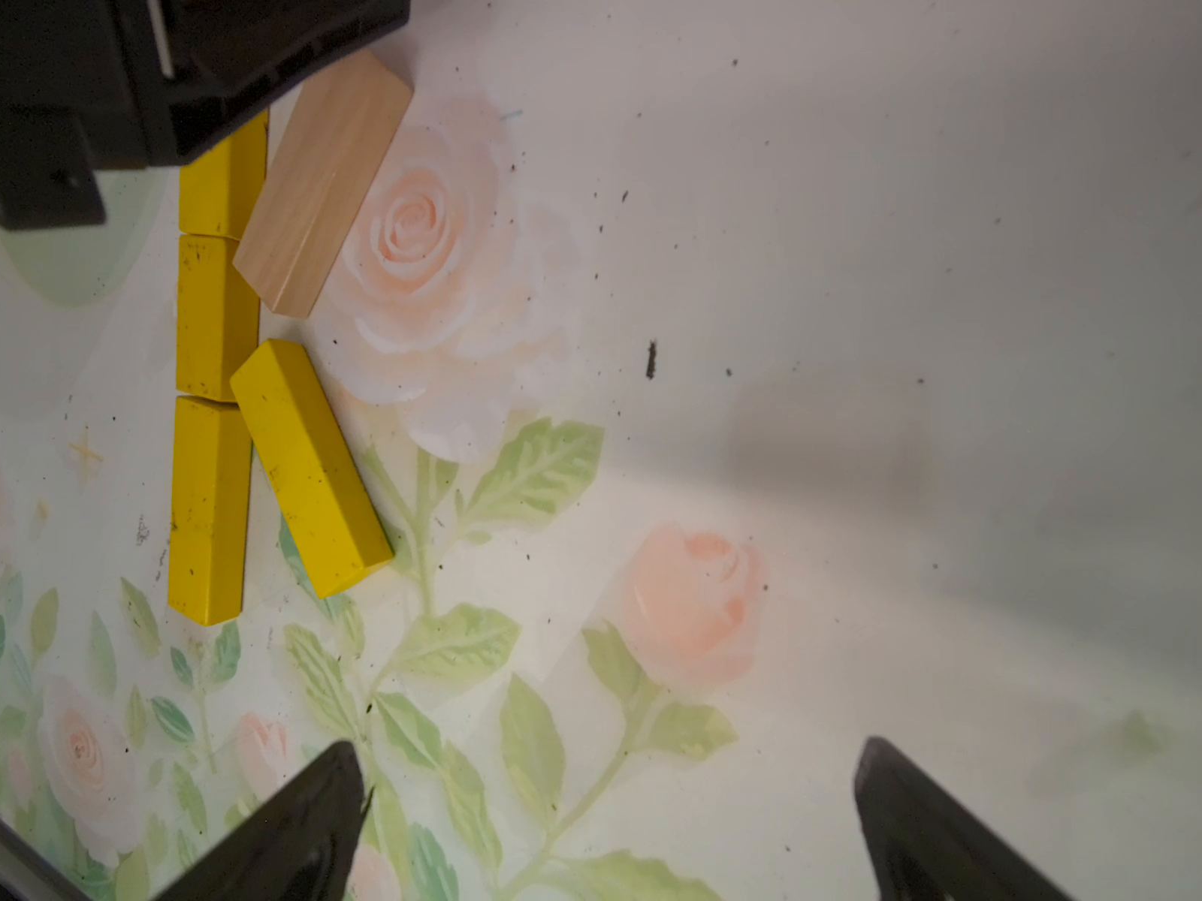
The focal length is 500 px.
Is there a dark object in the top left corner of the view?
Yes, there is

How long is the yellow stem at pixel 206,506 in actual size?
9.4 cm.

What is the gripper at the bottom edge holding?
The gripper isn't holding anything.

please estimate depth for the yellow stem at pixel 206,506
21.7 cm.

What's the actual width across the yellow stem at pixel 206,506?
3.3 cm.

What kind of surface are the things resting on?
A pale surface with a floral print

